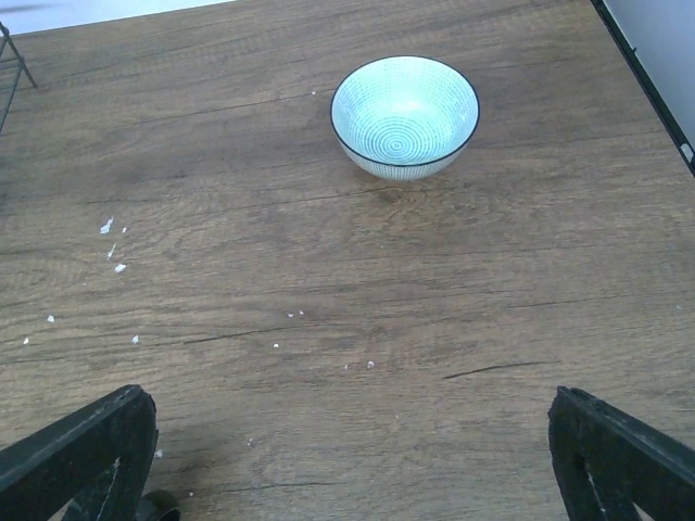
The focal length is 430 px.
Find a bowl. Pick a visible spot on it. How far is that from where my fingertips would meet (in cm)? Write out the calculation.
Where the fingertips would meet: pixel (352, 413), depth ≈ 9.5 cm
Bowl: pixel (404, 114), depth ≈ 36.5 cm
Forward = object depth - fingertip depth = 36.5 - 9.5 = 27.0 cm
Right of the fingertips ≈ 4.9 cm
Down from the fingertips ≈ -16.1 cm
Distance = √(forward² + right² + down²) = √(27.0² + 4.9² + (-16.1)²) = 31.8 cm
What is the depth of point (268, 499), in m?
0.27
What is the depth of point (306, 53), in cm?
43.9
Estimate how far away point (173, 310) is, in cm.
32.8
